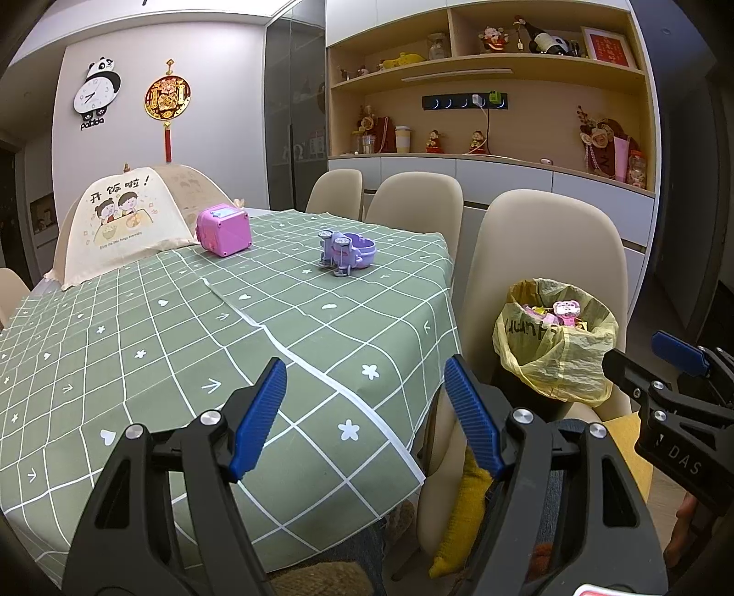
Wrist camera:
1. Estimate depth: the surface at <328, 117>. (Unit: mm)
1442mm.
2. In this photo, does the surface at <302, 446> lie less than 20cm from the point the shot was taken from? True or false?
true
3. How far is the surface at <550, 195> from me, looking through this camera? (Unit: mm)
It's about 499mm away.
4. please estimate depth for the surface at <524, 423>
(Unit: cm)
It's about 6.8cm away.
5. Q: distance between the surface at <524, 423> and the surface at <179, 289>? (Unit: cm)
Straight line: 40.2cm.
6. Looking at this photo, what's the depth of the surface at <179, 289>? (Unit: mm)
Roughly 328mm.
